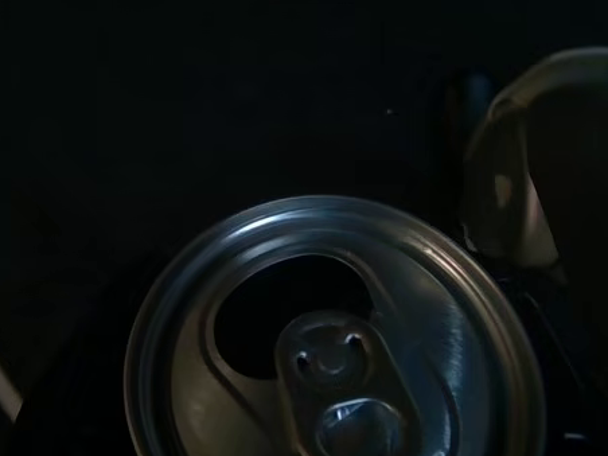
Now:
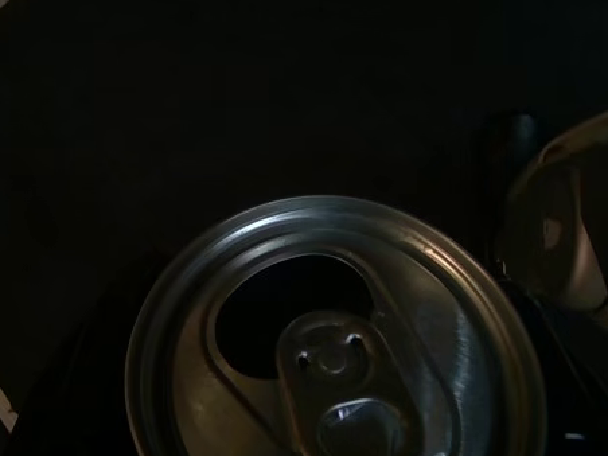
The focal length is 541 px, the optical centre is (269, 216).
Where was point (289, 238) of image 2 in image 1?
moved
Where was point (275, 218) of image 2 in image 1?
moved
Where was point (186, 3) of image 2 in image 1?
out of view
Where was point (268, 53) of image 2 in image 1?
out of view
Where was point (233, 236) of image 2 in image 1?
moved
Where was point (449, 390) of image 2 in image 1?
on the gripper
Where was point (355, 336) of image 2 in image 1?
on the gripper
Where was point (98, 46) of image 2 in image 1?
out of view
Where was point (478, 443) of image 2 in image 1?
on the gripper
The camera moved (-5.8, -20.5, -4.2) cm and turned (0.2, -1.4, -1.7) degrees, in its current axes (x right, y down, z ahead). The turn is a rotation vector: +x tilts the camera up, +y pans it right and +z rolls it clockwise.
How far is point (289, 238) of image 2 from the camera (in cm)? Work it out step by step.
In image 1: it moved, so can't triangulate
Depth by eye ≈ 7.9 cm
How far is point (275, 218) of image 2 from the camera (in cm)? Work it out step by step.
In image 1: it moved, so can't triangulate
Depth by eye ≈ 7.9 cm
